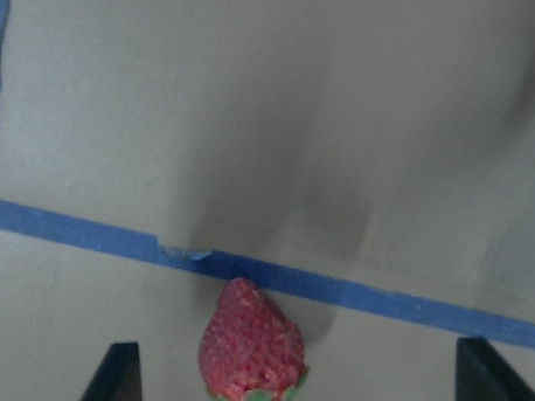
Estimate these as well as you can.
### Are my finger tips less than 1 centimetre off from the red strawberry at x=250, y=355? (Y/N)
N

